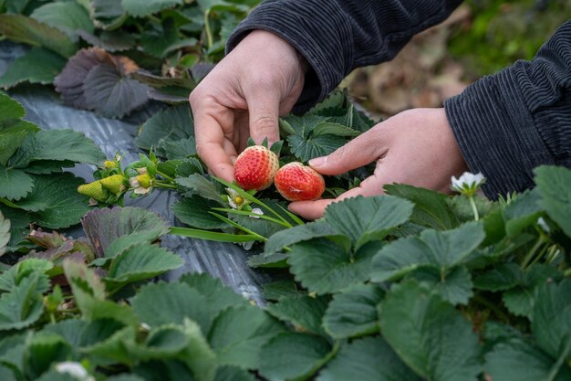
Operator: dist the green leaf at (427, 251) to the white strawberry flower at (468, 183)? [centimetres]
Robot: 8.6
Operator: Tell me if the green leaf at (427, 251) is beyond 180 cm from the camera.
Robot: No
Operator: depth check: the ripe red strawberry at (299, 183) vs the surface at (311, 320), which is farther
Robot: ripe red strawberry at (299, 183)
